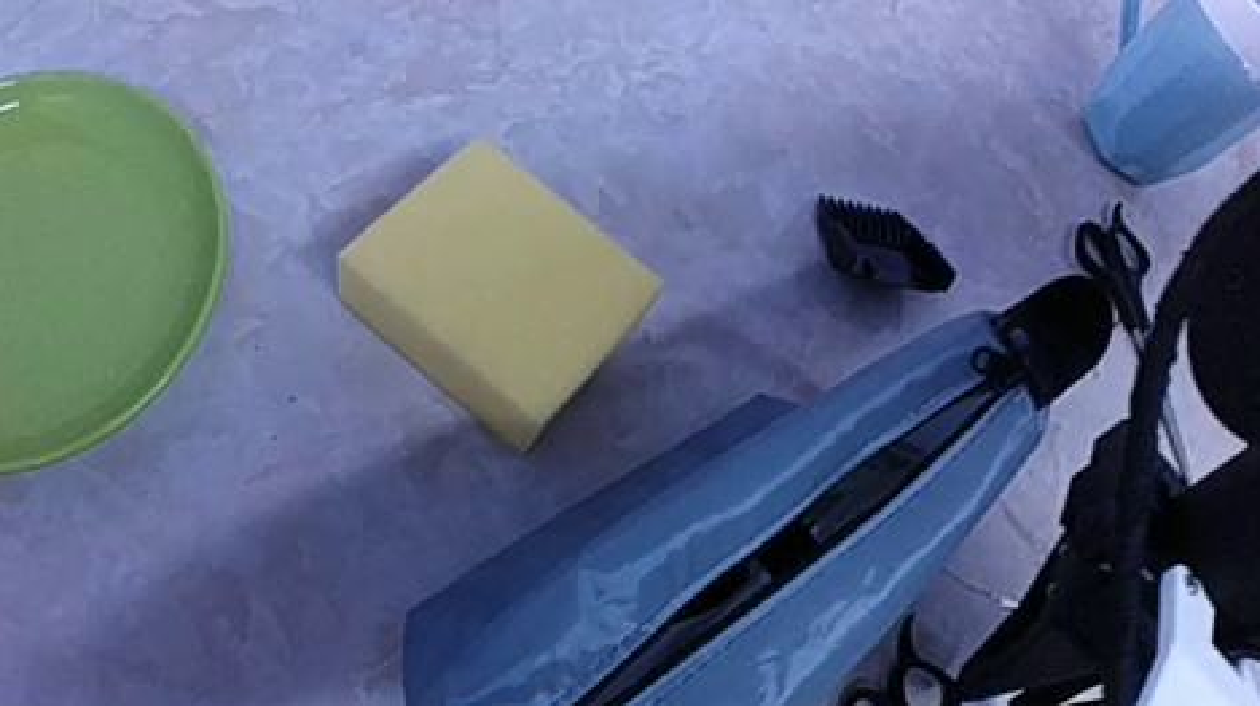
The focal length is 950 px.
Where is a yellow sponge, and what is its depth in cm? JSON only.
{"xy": [503, 293], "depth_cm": 29.3}
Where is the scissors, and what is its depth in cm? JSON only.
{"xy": [1110, 253], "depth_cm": 45.0}
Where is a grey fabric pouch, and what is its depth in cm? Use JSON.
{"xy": [519, 642], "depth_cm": 18.5}
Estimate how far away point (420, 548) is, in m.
0.285
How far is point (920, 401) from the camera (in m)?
0.250
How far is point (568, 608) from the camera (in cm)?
19.2
